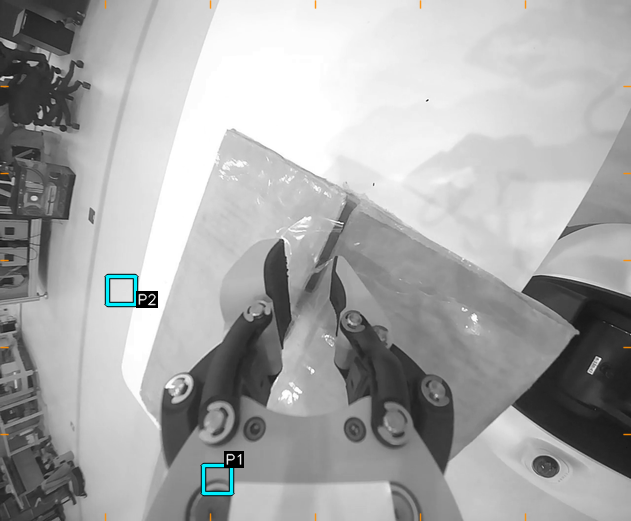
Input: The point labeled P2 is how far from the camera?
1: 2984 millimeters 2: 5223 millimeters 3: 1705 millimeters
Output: 3: 1705 millimeters
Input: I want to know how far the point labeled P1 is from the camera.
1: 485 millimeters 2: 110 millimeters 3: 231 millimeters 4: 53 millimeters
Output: 4: 53 millimeters
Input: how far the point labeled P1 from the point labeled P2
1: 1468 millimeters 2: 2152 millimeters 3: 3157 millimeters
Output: 2: 2152 millimeters
